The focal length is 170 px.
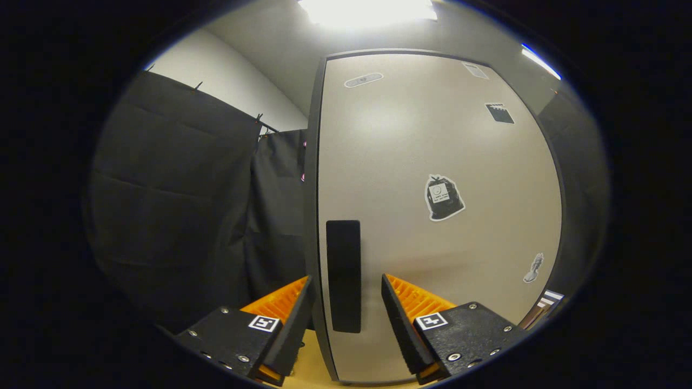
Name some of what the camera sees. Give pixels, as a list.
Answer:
- black handle (343, 275)
- trash-bag sticker (444, 198)

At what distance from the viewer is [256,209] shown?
844 mm

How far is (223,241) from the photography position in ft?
2.109

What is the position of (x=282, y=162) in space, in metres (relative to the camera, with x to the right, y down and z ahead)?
(-0.381, -0.223, 0.900)

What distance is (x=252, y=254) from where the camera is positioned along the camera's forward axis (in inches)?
30.04

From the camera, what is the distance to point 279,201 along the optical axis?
0.850 m

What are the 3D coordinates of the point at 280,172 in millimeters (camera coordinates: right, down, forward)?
(-389, -156, 896)

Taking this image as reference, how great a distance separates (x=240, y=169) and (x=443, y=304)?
3.211 feet

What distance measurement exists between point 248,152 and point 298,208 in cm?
47.1

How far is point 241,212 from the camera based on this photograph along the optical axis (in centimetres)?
77.3

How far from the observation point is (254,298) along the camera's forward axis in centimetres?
69.9

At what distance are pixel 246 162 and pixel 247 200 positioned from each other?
241 mm

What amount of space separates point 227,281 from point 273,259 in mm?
309

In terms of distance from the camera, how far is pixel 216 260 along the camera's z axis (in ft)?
1.890

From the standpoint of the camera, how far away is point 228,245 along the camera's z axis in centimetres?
67.3
